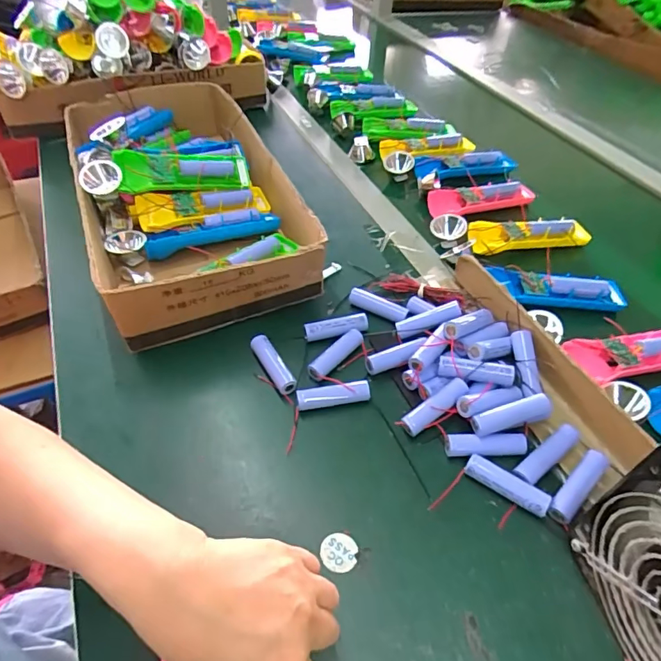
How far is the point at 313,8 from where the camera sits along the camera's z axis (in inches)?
66.09

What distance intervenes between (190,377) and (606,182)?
2.495ft

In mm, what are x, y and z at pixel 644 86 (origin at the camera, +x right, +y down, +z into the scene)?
(752, -583, 1160)

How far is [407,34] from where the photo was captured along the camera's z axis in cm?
117.9

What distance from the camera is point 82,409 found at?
438 mm

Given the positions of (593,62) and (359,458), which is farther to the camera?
(593,62)

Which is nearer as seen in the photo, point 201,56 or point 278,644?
point 278,644

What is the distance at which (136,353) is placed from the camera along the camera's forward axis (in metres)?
0.47

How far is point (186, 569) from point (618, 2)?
149.0cm

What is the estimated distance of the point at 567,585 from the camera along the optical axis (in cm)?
34.6

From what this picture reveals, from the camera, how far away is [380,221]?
648 millimetres

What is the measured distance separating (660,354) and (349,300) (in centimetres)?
31.4

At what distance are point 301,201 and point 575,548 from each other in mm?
414

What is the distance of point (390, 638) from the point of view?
1.051 ft

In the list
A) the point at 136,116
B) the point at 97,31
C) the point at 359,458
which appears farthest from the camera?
the point at 97,31

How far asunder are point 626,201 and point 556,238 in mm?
288

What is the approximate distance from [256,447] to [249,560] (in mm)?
161

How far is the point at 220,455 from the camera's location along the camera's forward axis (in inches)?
16.08

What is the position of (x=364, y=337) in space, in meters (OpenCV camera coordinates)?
(0.035, 0.008, 0.494)

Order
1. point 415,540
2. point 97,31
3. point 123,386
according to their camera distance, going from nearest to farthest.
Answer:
point 415,540, point 123,386, point 97,31

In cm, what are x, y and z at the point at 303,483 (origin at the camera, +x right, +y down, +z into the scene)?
(-2.1, 12.3, 39.2)

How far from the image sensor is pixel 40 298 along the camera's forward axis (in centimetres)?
68.7

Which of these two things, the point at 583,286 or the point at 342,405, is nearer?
the point at 342,405
